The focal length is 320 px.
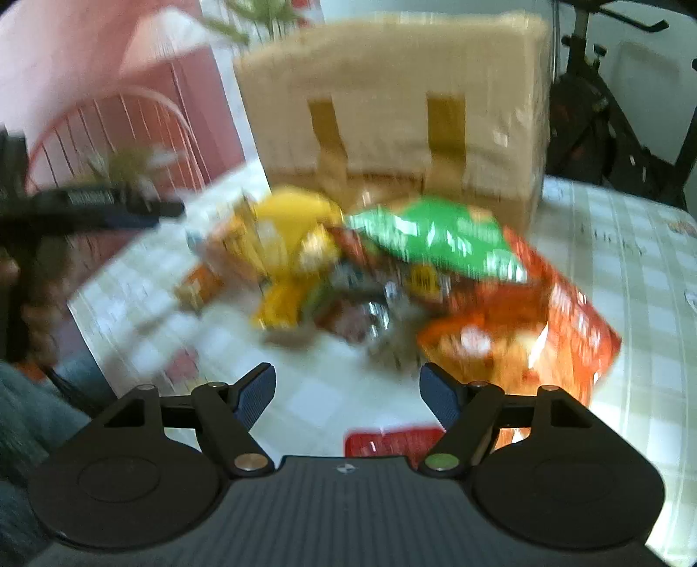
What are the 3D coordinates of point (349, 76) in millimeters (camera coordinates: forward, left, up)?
(210, -3, 160)

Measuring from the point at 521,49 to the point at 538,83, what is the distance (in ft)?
0.10

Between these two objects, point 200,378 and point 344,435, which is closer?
point 344,435

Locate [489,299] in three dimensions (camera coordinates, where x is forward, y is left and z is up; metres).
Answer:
(0.167, -0.079, -0.006)

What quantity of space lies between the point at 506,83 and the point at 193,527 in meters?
0.23

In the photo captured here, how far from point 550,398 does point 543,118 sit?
0.755ft

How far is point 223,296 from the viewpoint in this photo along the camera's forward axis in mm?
336

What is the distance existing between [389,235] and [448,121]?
3.73 inches

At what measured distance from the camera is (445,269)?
0.17m

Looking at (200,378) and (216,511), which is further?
(200,378)

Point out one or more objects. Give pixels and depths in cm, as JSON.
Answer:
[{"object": "green bag", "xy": [431, 235], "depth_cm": 18.1}, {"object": "red packet", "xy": [392, 443], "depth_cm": 18.3}, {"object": "yellow bag", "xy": [296, 235], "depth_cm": 24.1}, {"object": "large orange-red bag", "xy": [545, 323], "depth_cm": 14.8}]

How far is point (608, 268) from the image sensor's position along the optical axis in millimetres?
248

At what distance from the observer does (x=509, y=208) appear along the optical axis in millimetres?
210

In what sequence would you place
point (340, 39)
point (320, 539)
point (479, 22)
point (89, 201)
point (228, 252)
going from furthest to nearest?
1. point (228, 252)
2. point (340, 39)
3. point (89, 201)
4. point (479, 22)
5. point (320, 539)

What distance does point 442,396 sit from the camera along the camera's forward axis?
0.10 meters

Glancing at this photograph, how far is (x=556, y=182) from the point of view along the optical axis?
0.38 metres

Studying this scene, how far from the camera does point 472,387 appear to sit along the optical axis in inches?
3.60

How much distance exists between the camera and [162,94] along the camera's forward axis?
49.8 centimetres
